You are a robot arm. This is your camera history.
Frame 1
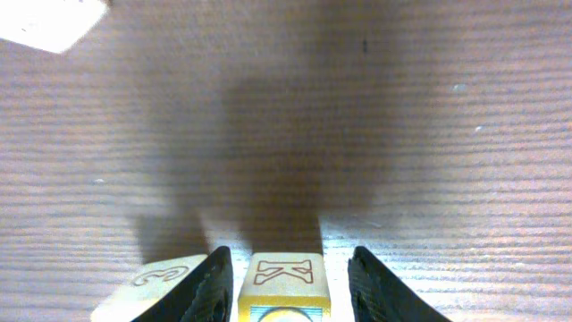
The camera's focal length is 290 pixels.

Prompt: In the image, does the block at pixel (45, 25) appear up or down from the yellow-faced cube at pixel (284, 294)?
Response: up

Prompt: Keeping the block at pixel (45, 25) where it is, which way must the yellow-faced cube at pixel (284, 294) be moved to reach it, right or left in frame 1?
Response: left

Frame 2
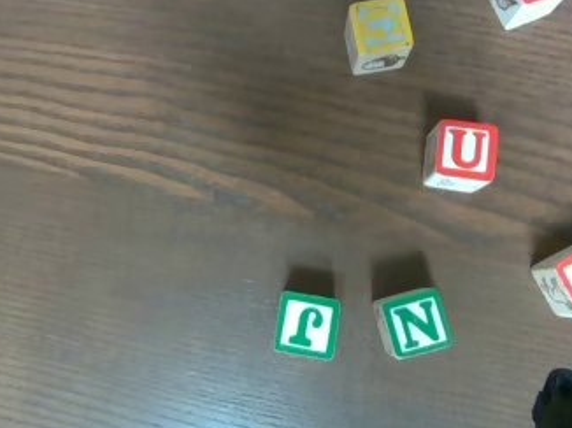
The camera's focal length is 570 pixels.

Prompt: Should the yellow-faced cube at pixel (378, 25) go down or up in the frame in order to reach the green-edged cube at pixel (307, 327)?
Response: down

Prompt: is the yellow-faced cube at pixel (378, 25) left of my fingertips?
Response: no

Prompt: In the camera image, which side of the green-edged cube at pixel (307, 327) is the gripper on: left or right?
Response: left

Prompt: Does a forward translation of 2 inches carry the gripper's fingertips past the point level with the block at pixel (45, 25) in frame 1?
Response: yes

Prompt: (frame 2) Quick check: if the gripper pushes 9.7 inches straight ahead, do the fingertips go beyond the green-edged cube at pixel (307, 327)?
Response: yes

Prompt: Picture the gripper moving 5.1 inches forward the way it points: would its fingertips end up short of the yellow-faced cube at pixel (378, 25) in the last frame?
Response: yes

